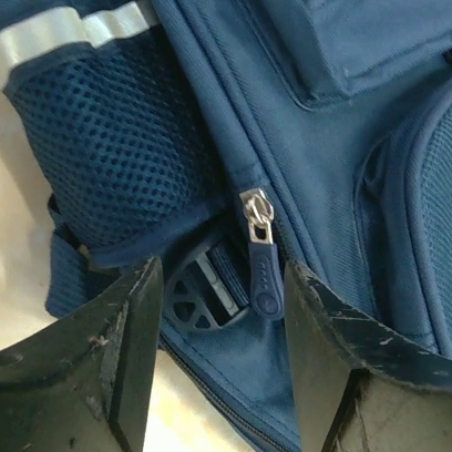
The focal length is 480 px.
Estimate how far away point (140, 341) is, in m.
0.106
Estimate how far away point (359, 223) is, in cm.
16.6
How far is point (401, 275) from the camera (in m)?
0.164
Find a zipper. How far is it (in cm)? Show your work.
Location: (268, 305)
Endpoints: (256, 188), (269, 319)
Apparent size = sqrt((269 - 256)^2 + (319 - 188)^2) = 132 px
Physical size ≈ 4.3 cm
Depth = focal length * physical size / apparent size = 480 * 4.3 / 132 = 15.6 cm
